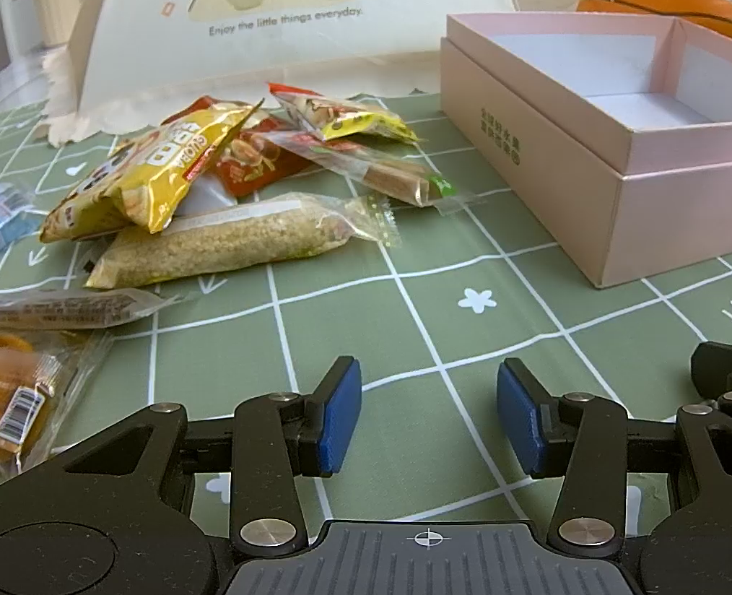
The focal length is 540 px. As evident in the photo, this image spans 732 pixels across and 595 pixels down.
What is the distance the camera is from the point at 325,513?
0.138 metres

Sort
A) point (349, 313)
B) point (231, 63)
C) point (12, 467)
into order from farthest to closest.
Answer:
point (231, 63) > point (349, 313) > point (12, 467)

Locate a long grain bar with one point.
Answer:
(230,245)

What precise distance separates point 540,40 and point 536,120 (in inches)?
6.07

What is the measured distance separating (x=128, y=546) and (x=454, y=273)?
17.2 cm

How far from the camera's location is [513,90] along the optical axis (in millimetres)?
234

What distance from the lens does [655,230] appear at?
0.185 metres

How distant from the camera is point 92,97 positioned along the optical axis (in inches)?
14.71

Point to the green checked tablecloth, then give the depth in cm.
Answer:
(353, 318), 19.7 cm

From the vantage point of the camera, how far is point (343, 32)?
14.36 inches

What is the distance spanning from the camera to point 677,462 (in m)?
0.084

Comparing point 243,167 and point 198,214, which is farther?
point 243,167

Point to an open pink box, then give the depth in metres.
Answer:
(714, 173), 0.173 metres

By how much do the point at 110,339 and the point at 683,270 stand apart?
23.4 centimetres

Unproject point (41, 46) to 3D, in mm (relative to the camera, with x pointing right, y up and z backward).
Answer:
(-585, 415, -748)

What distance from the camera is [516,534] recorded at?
6.2 cm

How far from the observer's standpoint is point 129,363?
0.186 metres

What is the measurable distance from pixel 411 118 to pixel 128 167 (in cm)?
19.3

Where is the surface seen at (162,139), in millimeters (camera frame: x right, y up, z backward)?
(-89, 66, -214)

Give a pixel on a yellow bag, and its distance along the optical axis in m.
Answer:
(165,173), 0.195 m

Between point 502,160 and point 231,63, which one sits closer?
point 502,160
